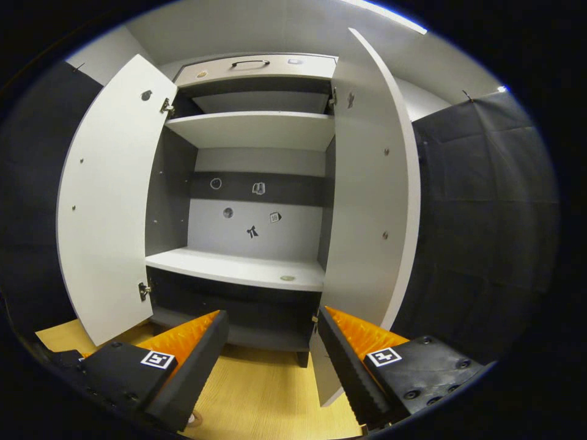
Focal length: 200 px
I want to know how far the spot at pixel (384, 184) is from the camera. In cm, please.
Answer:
19.1 cm.
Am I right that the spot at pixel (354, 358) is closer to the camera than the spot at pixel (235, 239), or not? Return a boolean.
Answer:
True
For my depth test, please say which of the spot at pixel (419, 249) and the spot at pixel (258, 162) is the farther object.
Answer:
The spot at pixel (419, 249).
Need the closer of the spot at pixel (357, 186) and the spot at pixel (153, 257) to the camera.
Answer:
The spot at pixel (357, 186).
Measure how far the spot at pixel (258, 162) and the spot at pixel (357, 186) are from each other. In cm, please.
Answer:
46.9 cm.
